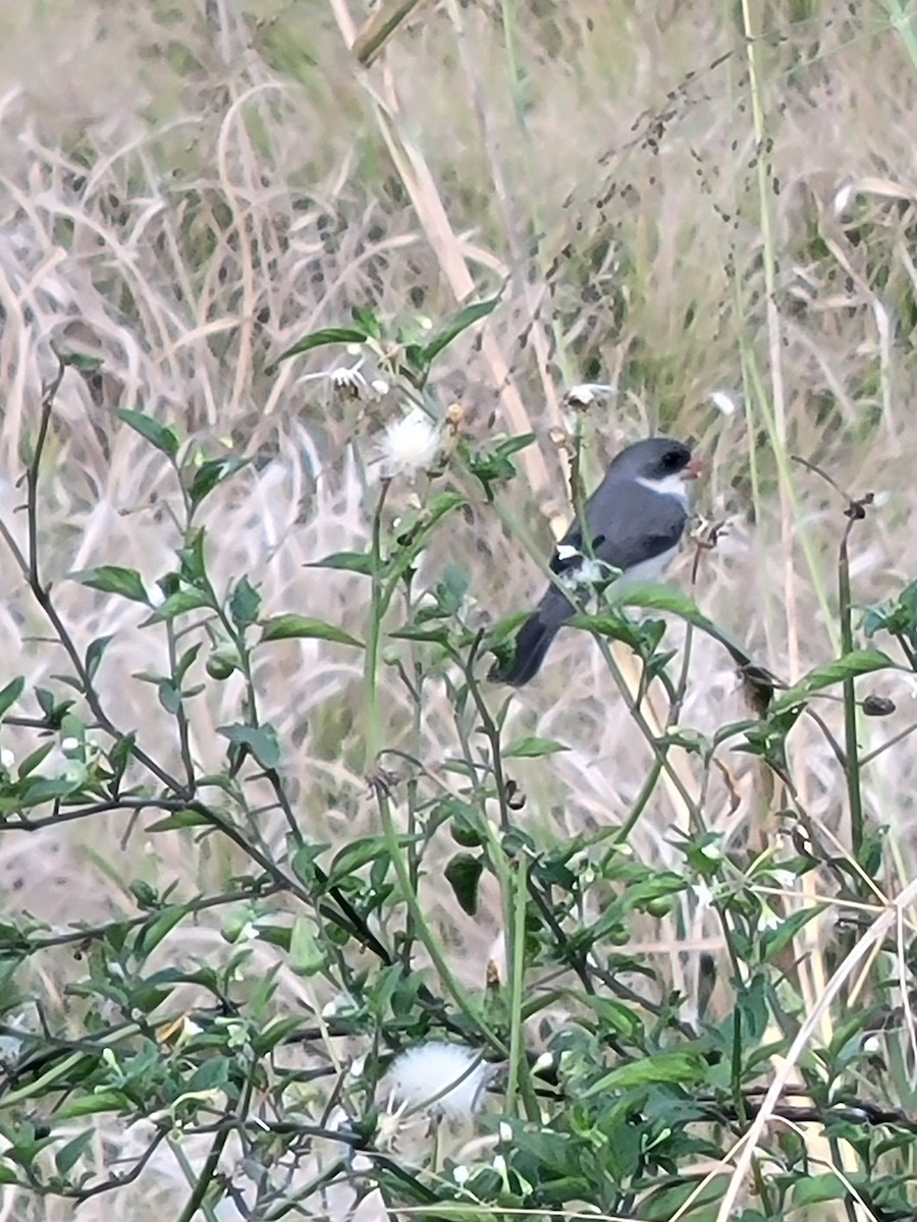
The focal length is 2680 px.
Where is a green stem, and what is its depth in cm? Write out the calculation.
Position in the image: (373, 643)
Edges: (368, 775), (385, 479)
Size in the image = sqrt((385 - 368)^2 + (775 - 479)^2) = 296 px
Physical size: about 9.5 cm
Distance = focal length * physical size / size in the image = 2680 * 9.5 / 296 = 86.0 cm
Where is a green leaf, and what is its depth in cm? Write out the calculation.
Position in the image: (668, 605)
Edges: (605, 589), (747, 652)
Size in the image = sqrt((747 - 605)^2 + (652 - 589)^2) = 155 px
Physical size: about 5.0 cm
Distance = focal length * physical size / size in the image = 2680 * 5.0 / 155 = 86.5 cm
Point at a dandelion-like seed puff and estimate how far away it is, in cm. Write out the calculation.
Position in the image: (440, 1079)
Edges: (390, 1075), (487, 1082)
Size in the image = sqrt((487 - 390)^2 + (1082 - 1075)^2) = 97 px
Physical size: about 3.2 cm
Distance = focal length * physical size / size in the image = 2680 * 3.2 / 97 = 88.4 cm
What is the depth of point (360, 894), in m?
0.922
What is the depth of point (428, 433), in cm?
90.0
